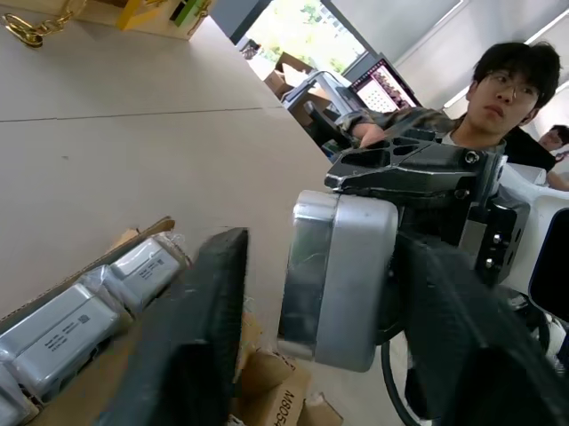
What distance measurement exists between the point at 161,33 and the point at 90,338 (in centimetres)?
45.5

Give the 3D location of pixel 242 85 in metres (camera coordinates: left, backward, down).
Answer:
(0.079, -0.618, -0.224)

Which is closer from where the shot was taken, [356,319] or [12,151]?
[356,319]

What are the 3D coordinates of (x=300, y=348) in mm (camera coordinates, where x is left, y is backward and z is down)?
(-3, -91, 35)

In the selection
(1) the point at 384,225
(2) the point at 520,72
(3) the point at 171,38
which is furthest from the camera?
(2) the point at 520,72

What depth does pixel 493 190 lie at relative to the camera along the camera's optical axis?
148mm

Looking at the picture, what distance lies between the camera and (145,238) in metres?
0.202

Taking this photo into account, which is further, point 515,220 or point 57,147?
point 57,147

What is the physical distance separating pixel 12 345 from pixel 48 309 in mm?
18

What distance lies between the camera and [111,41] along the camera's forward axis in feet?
1.278

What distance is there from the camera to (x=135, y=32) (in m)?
0.442

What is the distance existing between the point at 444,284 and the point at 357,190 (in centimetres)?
4.8

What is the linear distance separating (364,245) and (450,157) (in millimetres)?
70

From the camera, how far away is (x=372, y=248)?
8.7 centimetres

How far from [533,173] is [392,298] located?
135 millimetres

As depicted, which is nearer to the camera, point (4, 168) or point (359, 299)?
point (359, 299)

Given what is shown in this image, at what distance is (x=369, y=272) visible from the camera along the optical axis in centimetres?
8.7

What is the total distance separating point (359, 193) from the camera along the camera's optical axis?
113mm

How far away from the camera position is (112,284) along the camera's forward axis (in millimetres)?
164

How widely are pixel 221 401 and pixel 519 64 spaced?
1123mm

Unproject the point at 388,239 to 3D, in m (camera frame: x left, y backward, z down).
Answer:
(-0.025, -0.086, 0.007)

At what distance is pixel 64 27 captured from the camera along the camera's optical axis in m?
0.339

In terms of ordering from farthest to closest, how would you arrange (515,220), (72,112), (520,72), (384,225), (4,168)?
(520,72) → (72,112) → (4,168) → (515,220) → (384,225)
